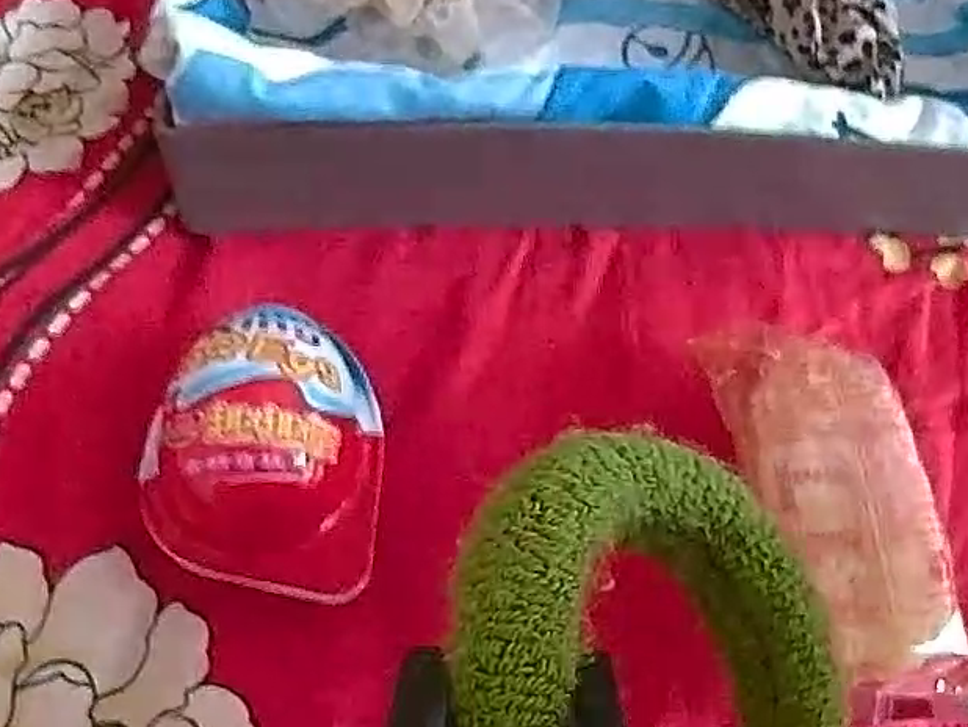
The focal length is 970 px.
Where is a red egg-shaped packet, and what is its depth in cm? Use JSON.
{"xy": [265, 437], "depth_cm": 19.3}
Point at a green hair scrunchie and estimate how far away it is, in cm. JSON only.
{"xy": [578, 502], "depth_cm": 12.3}
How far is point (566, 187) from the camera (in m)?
0.262
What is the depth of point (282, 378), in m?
0.201
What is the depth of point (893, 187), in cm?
26.8
